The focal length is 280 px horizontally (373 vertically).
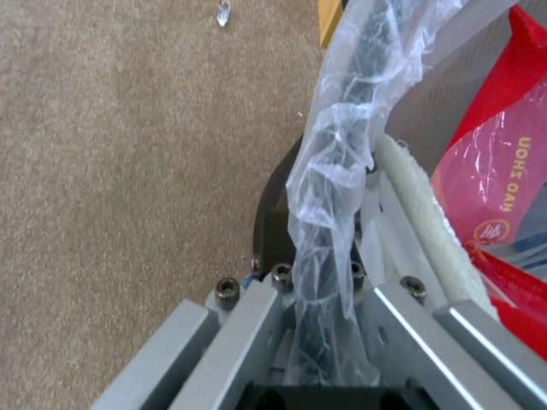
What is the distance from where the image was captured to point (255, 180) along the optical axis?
1.259ft

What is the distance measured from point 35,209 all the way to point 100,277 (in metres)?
0.10

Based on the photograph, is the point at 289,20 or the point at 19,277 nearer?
the point at 19,277

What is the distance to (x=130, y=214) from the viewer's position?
0.34 m

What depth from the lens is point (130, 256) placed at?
1.077ft

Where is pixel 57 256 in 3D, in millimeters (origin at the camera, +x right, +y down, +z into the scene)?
(-244, 42, 312)

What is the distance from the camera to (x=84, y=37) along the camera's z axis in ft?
1.24

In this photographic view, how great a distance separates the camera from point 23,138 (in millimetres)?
332

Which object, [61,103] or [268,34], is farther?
[268,34]

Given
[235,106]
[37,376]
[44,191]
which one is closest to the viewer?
[37,376]

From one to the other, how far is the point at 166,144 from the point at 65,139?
120 mm

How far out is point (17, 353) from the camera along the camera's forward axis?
28.5cm

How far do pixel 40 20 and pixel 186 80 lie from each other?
0.651 ft

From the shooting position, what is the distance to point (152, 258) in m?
0.33

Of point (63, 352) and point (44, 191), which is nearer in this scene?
point (63, 352)

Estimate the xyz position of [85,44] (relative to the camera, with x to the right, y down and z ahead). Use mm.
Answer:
(-256, -167, 375)

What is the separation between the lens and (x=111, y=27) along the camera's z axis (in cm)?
39.0

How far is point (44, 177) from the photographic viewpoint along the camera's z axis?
0.33m

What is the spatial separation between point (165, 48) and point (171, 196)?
0.17 metres

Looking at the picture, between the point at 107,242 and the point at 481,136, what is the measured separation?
362mm

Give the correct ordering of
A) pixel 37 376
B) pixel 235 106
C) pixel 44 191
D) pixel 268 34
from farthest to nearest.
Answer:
pixel 268 34 > pixel 235 106 > pixel 44 191 > pixel 37 376

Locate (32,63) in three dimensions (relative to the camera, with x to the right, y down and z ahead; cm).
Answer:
(-31.0, -14.0, 35.5)

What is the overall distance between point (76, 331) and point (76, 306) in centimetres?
2.0
